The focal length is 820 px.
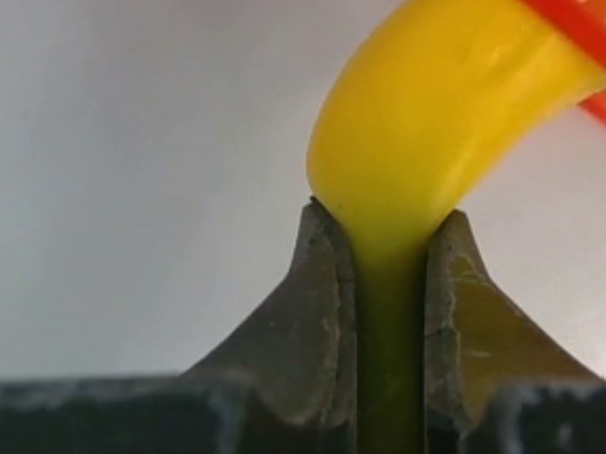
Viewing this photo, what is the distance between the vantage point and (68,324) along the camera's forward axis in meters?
0.21

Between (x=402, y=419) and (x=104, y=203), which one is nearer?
(x=402, y=419)

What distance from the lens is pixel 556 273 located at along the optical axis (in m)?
0.21

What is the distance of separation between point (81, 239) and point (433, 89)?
0.377ft

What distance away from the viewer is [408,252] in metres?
0.12

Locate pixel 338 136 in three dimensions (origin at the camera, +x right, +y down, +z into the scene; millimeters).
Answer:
(6, -14, 129)

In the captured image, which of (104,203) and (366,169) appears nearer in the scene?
(366,169)

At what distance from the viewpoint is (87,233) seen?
0.21 meters

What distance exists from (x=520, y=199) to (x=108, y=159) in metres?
0.10

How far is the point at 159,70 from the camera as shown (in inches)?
8.14

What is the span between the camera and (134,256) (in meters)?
0.21

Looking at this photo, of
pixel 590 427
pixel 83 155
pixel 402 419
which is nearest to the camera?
pixel 590 427

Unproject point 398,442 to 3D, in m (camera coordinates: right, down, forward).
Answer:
(0.014, 0.030, 0.119)

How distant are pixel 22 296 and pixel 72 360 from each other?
0.02m

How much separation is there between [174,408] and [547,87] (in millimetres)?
105

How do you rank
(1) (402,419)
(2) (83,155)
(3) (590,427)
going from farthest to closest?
(2) (83,155), (1) (402,419), (3) (590,427)

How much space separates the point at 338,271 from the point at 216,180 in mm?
101

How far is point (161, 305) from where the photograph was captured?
0.21m

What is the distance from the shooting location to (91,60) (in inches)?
8.13

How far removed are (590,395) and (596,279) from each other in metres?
0.19

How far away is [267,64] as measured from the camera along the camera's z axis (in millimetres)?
206

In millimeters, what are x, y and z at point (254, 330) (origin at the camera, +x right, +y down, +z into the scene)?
(-5, 11, 95)
